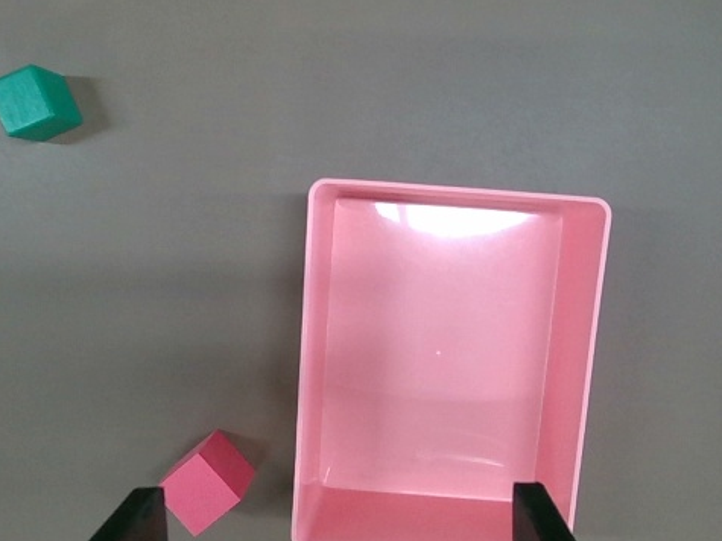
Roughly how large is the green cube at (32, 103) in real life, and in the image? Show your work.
Actual size ≈ 6.5 cm
Opposite edges: (1, 118), (69, 88)
Apparent size = √((69 - 1)² + (118 - 88)²) = 74 px
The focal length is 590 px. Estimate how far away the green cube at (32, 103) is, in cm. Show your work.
Distance = focal length · actual size / apparent size = 590 · 6.5 / 74 = 51.8 cm
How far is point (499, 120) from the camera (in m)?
0.55
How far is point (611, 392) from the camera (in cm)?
57.8
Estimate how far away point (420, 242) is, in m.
0.56
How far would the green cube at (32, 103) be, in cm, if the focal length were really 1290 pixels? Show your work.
Distance = focal length · actual size / apparent size = 1290 · 6.5 / 74 = 113.3 cm
